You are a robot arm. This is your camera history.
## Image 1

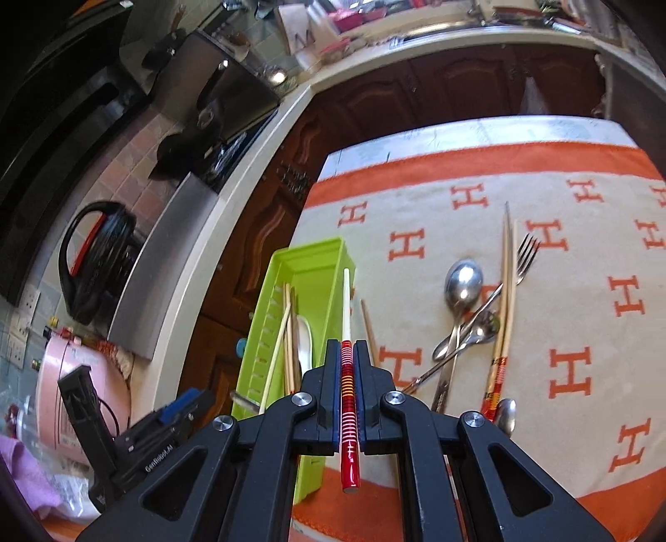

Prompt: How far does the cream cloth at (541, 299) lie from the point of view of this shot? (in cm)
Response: 19.6 centimeters

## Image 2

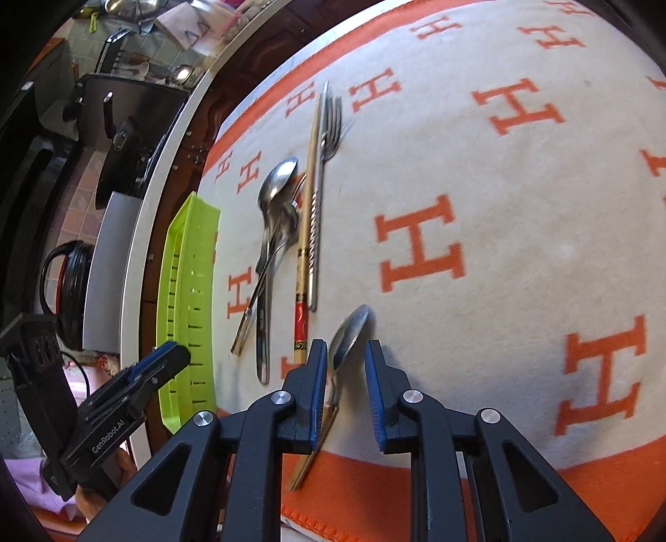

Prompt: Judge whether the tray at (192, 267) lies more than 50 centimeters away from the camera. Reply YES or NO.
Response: NO

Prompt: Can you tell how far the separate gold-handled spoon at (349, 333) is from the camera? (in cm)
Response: 13.3 centimeters

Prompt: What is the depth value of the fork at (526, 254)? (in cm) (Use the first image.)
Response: 22.2 centimeters

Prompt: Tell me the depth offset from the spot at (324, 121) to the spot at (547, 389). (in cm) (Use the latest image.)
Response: -11.4 centimeters

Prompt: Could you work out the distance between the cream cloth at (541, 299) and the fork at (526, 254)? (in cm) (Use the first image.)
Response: 5.4 centimeters

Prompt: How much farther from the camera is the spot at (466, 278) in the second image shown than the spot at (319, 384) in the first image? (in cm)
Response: 2.0 centimeters

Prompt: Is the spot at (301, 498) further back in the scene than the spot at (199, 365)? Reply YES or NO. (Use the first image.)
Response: NO

